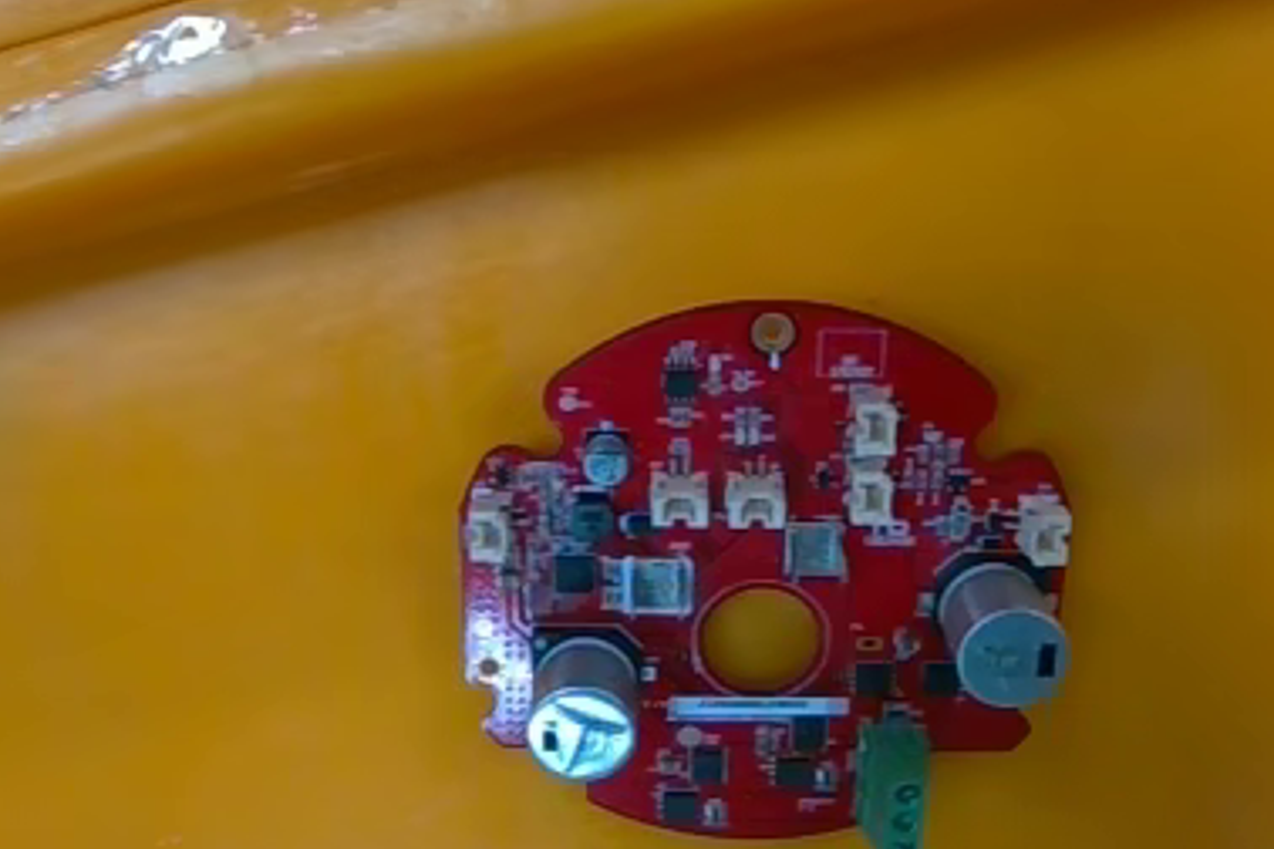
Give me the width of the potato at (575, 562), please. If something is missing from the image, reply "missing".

missing

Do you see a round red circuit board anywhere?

Yep

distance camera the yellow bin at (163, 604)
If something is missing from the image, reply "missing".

Maybe 0.21 m.

